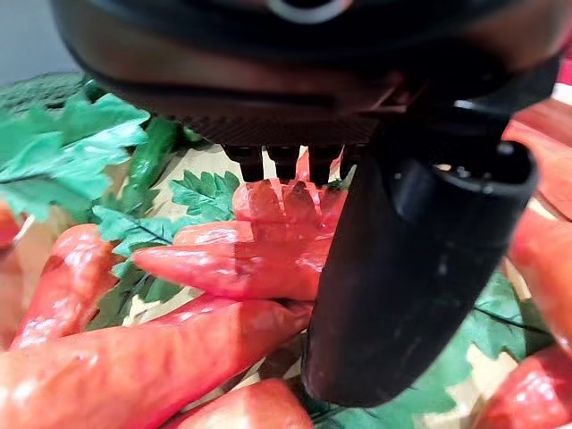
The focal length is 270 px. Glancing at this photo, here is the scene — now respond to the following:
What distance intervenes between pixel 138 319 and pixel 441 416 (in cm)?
14.0

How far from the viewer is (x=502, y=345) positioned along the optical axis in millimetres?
103

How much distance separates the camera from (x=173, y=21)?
3.8cm

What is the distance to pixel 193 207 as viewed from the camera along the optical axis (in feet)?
0.64

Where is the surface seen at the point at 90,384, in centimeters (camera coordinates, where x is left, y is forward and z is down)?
(5.8, 7.4, 4.4)

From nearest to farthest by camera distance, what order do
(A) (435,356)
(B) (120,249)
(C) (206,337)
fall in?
(A) (435,356), (C) (206,337), (B) (120,249)

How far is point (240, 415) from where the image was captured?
79 mm

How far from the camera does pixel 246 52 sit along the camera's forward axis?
4.1 centimetres

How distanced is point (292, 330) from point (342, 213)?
0.07 meters

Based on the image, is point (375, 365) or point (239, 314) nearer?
point (375, 365)

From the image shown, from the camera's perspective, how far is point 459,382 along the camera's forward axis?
3.74 inches

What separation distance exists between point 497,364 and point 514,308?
2.5cm

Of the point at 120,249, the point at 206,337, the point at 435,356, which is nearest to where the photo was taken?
the point at 435,356

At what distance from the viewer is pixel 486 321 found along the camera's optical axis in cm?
10.7

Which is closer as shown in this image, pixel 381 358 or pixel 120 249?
pixel 381 358

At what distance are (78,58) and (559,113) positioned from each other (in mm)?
276

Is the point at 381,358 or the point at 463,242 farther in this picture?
the point at 381,358

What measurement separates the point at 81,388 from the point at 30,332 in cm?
7.2

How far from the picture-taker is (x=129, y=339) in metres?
0.08

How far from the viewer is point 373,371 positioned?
0.07m

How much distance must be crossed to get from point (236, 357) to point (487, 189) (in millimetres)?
90

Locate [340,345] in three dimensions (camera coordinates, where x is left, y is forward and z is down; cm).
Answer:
(-1.0, 6.9, 3.1)

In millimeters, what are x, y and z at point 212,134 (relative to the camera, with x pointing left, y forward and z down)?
(23, 72, -24)
